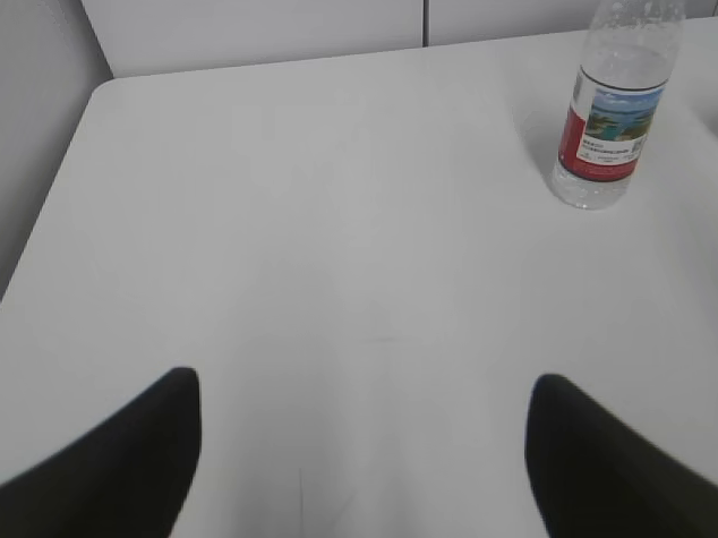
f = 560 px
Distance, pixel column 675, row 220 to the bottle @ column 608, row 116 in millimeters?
123
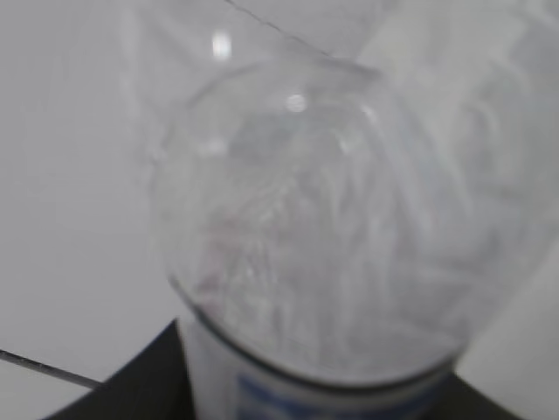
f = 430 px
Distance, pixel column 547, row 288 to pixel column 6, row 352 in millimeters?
372
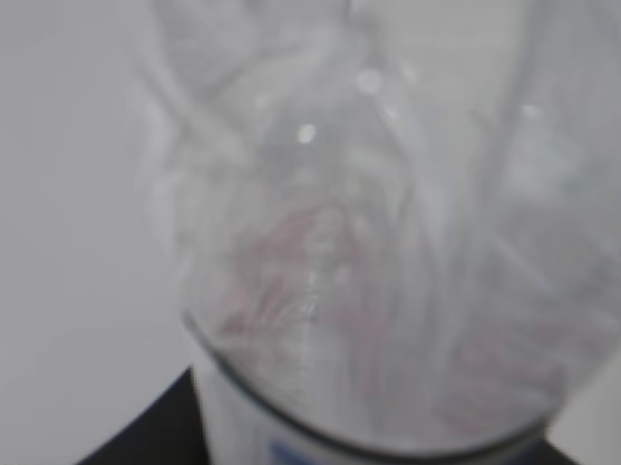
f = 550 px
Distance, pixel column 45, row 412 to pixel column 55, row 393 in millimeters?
13
